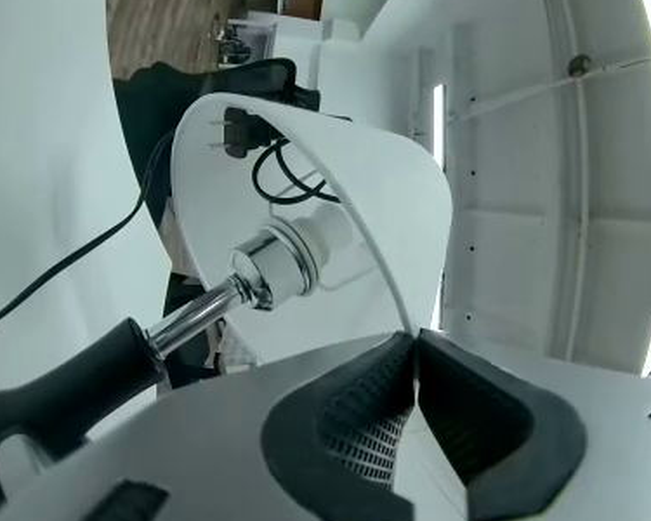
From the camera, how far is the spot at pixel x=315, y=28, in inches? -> That's 135.0 in.
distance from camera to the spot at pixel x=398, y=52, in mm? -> The camera is 3675 mm from the spot at pixel x=398, y=52.
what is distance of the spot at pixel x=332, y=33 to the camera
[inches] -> The spot at pixel x=332, y=33 sits about 134.4 in away.
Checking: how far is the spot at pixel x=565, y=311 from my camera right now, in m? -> Looks like 1.984 m.
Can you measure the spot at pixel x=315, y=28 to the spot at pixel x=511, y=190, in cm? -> roughly 406.0 cm
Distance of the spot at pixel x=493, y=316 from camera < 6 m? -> Yes.
